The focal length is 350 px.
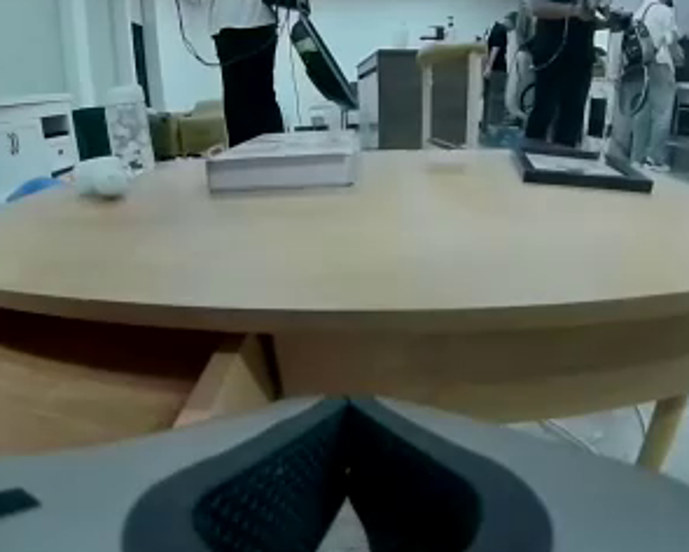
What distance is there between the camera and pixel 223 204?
0.339 m

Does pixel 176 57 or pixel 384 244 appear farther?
pixel 176 57

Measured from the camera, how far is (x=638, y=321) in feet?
0.623

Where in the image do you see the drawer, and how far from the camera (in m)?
(54, 396), 0.248 m

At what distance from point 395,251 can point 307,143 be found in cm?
27.9

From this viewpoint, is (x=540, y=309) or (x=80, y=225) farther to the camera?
(x=80, y=225)

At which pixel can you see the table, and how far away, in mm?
[363,251], 227 mm

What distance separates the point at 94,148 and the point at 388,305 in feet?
10.469

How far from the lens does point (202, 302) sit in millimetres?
179

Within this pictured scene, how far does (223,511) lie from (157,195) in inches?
15.64

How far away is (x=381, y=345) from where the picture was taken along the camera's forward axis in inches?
8.39

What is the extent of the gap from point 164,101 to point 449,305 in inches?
210.15

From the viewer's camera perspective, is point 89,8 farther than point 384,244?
Yes

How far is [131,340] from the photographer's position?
30.8 cm

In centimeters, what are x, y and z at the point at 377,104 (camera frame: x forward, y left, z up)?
(145.2, -14.5, 76.3)

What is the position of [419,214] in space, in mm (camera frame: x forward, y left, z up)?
(291, -63, 52)

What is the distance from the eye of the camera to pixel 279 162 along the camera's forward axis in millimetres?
372

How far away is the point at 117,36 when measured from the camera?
315.2 centimetres

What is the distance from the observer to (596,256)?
0.659 feet
